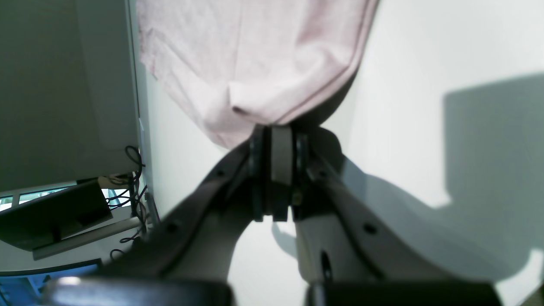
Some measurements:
In camera coordinates, the spot at column 279, row 157 has a depth of 0.096m.
The depth of the spot at column 488, row 267 is 0.077m.
The spot at column 453, row 220 sits 0.082m from the camera.
The depth of the spot at column 490, row 247 is 0.076m.
